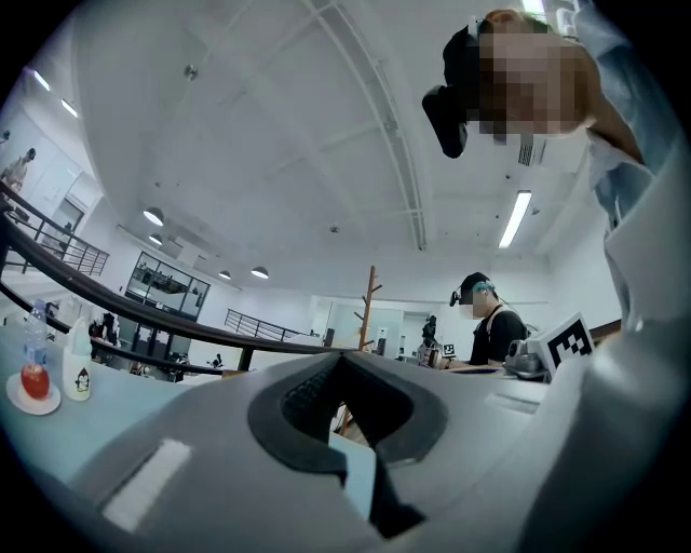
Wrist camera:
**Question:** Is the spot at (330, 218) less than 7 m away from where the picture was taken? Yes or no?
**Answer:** Yes

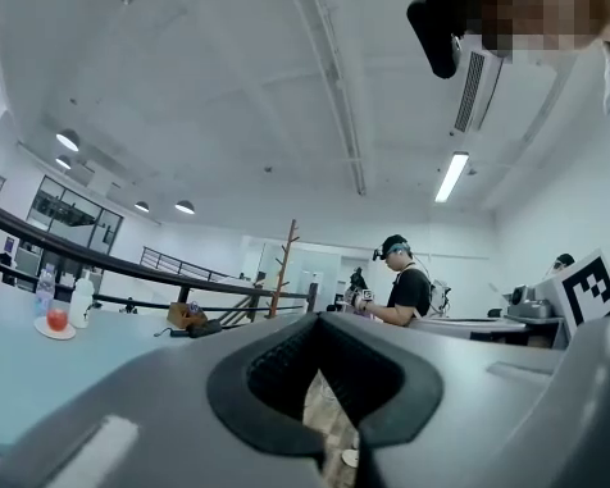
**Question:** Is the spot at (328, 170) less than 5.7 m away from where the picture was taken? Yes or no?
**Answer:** Yes

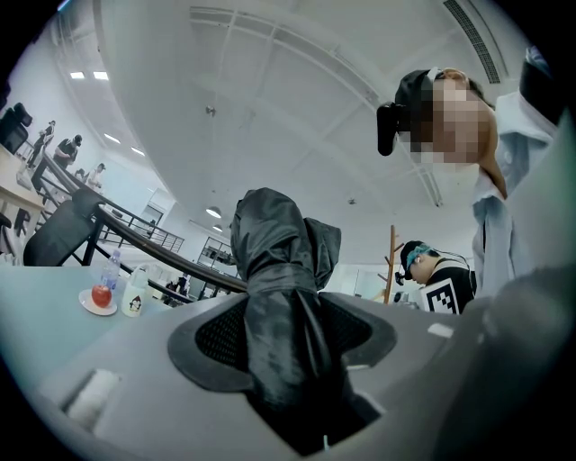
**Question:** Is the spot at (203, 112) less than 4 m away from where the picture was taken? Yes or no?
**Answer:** Yes

